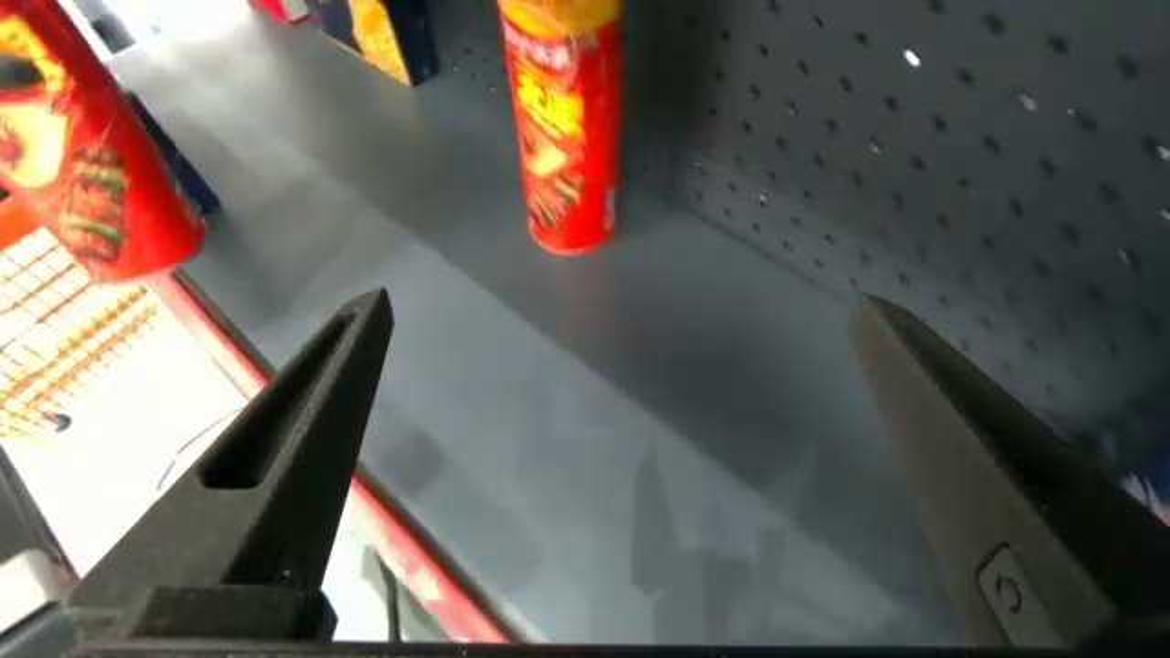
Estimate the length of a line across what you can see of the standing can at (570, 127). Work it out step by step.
Real size ≈ 6.1 cm
Edge pixels: (516, 127), (618, 127)
Apparent size = 618 − 516 = 102 px
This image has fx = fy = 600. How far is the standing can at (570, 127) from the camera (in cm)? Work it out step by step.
Depth = focal length × real size / apparent size = 600 × 6.1 / 102 = 35.9 cm
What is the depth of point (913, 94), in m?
0.300
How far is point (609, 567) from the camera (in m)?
0.326
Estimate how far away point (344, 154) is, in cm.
54.2
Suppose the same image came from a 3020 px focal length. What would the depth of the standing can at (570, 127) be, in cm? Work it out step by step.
Depth = focal length × real size / apparent size = 3020 × 6.1 / 102 = 180.6 cm
